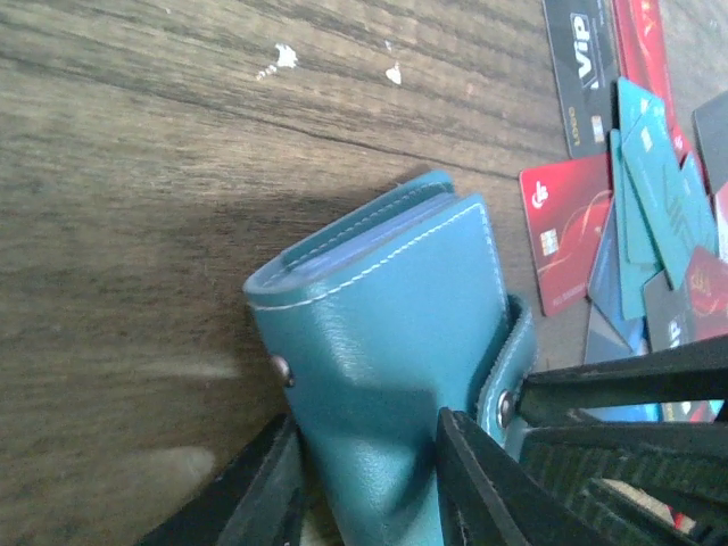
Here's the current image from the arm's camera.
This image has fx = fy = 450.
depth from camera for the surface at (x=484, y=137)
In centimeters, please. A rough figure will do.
14 centimeters.

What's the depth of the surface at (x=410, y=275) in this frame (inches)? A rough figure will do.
4 inches.

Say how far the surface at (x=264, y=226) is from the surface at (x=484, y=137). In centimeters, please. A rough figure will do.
8 centimeters.

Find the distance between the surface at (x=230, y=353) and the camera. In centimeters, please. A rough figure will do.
9 centimeters.

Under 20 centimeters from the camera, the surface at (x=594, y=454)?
Yes.

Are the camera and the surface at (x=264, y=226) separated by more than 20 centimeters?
No.

